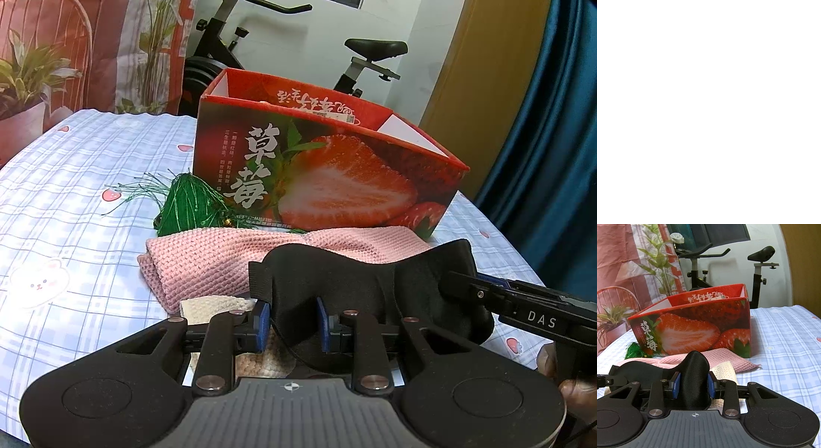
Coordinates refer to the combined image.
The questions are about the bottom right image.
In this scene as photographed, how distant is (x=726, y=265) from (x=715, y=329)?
1.223m

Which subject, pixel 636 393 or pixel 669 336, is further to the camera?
pixel 669 336

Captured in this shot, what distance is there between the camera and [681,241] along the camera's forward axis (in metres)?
1.289

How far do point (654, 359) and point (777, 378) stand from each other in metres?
0.260

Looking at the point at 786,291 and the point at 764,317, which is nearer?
the point at 764,317

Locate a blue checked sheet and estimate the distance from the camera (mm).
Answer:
(794,348), 254 mm

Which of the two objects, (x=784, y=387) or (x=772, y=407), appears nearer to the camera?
(x=772, y=407)

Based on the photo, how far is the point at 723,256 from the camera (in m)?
1.178

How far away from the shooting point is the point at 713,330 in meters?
0.256

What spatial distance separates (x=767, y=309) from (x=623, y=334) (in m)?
0.752

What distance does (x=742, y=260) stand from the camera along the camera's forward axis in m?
1.113

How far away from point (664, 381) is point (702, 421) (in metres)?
0.052

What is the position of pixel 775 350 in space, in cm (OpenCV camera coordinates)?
(15.1, 3.0, 26.5)

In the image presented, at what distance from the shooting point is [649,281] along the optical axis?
0.789 metres

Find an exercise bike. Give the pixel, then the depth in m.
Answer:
(758, 268), 0.855 m

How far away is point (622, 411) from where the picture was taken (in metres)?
0.045

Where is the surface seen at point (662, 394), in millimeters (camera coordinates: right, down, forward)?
(-28, 36, 69)

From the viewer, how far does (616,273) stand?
1.860 ft

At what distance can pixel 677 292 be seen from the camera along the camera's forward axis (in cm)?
103.5
